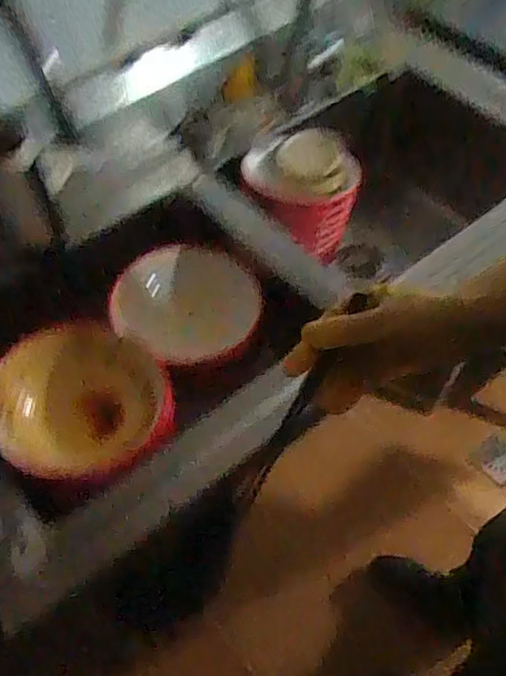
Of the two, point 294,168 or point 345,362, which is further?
point 294,168

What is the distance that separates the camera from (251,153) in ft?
2.863

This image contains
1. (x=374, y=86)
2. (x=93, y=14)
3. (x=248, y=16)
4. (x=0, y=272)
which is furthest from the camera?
(x=374, y=86)

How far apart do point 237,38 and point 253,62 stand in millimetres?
36

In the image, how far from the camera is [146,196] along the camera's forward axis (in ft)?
2.619

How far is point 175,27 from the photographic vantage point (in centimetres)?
81.2

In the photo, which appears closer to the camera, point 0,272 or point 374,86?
point 0,272

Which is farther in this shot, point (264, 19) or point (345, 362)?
point (264, 19)

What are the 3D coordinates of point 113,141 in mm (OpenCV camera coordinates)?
(-188, -257, 803)

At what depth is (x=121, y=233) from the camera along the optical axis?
2.745 feet

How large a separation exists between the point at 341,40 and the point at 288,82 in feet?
0.358

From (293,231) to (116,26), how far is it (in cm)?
33.6

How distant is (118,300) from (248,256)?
204 millimetres

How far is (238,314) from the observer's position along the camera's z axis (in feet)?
2.886

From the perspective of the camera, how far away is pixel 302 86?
36.77 inches

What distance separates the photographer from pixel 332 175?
84.9 centimetres

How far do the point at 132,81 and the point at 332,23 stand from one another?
32.0 cm

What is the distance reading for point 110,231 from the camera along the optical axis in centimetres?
82.5

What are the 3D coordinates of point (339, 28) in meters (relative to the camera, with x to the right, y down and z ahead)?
(0.131, -0.465, 0.951)

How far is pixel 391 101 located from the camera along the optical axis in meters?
1.008

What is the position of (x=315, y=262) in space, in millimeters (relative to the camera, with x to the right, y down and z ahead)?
(97, -112, 913)

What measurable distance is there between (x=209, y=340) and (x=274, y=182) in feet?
0.841

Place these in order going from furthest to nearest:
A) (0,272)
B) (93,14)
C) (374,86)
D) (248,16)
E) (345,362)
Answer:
(374,86) > (248,16) > (0,272) > (93,14) > (345,362)
